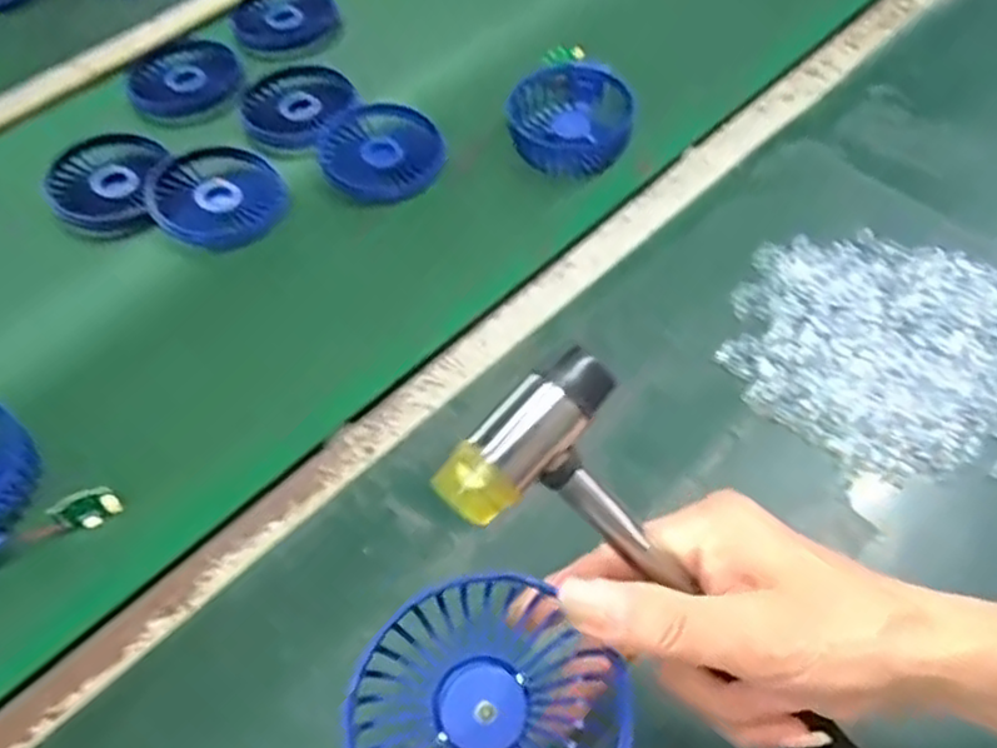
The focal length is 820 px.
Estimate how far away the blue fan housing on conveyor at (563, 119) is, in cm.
58.3
